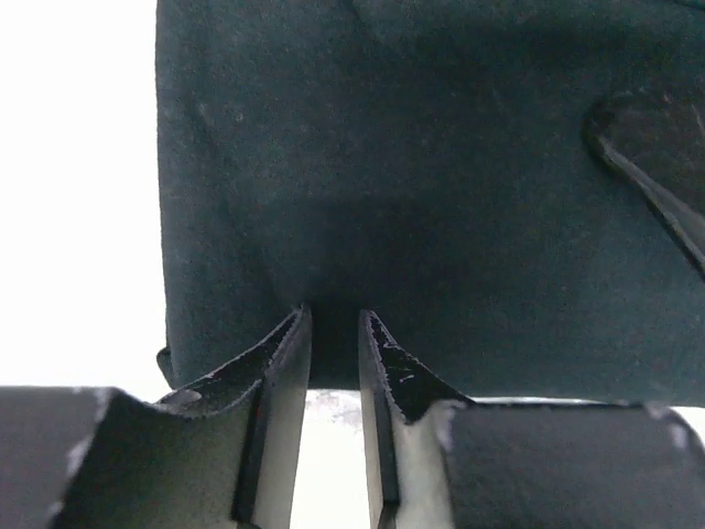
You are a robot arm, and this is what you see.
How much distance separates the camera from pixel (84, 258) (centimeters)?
13.2
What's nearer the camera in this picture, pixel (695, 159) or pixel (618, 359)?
pixel (695, 159)
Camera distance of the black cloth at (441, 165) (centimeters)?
12.8
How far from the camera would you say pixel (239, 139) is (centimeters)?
11.5
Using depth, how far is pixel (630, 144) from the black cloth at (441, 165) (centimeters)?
5.4
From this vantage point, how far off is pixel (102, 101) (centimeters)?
11.5
